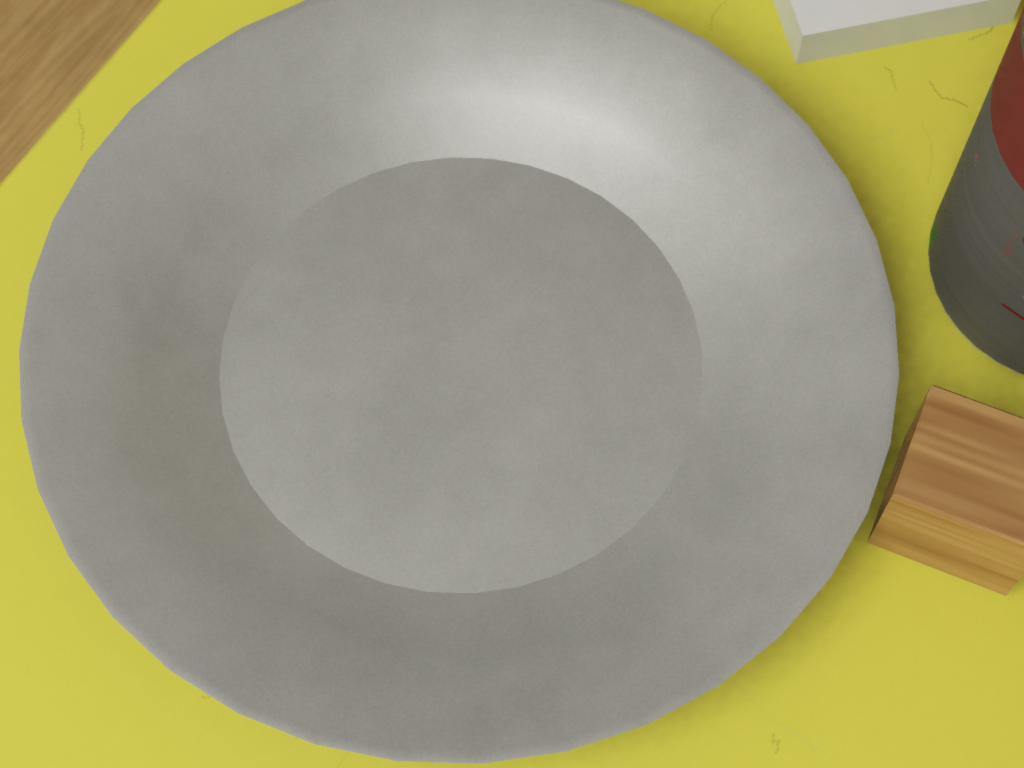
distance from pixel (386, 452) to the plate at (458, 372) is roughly 30 mm
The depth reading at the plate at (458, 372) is 480 mm.
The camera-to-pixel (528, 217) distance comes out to 500 mm.
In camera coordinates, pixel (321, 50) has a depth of 506 mm.
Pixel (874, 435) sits 450 mm from the camera.
